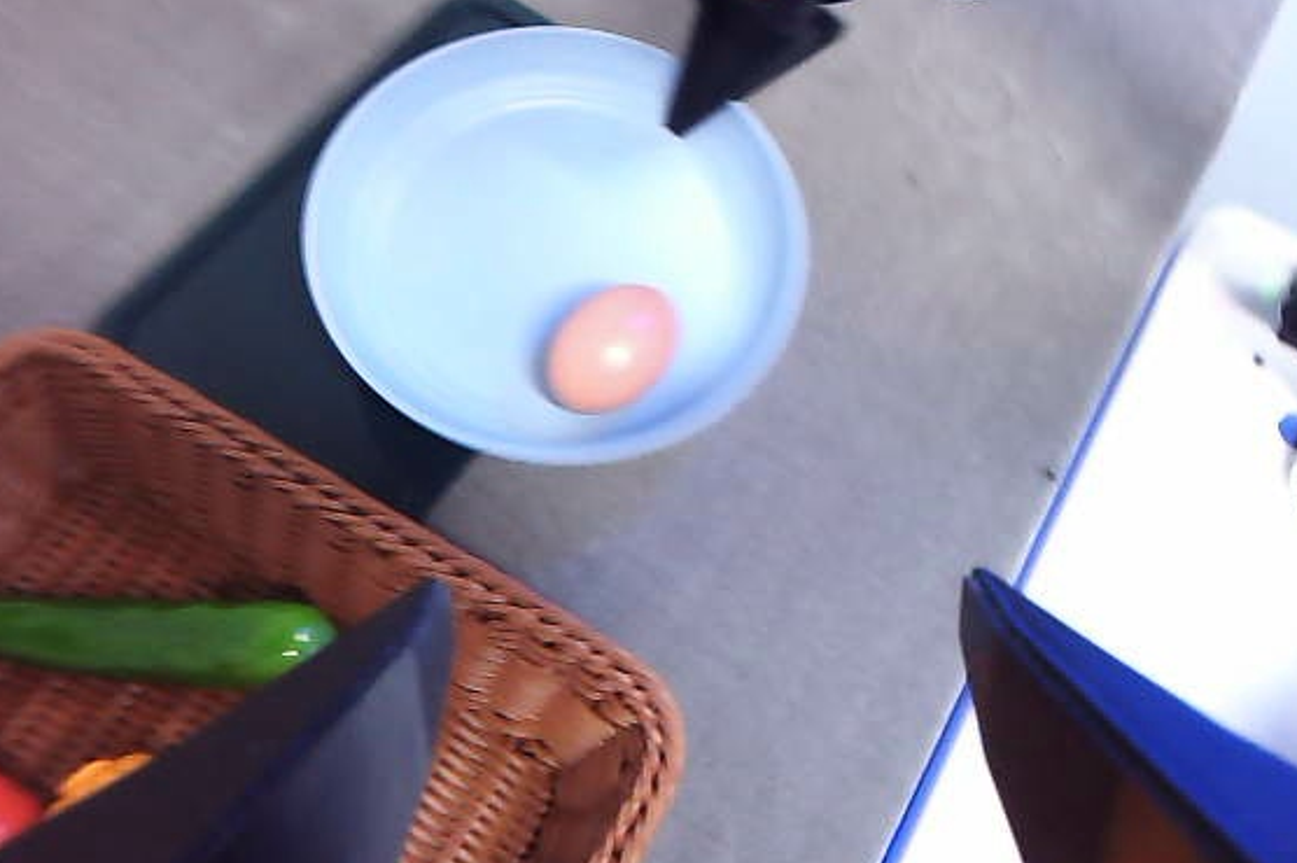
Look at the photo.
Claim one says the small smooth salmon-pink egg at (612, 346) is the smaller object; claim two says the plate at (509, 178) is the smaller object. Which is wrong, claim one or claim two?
claim two
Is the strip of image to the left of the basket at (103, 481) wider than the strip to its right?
no
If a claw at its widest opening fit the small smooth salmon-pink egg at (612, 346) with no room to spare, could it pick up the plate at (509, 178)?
no
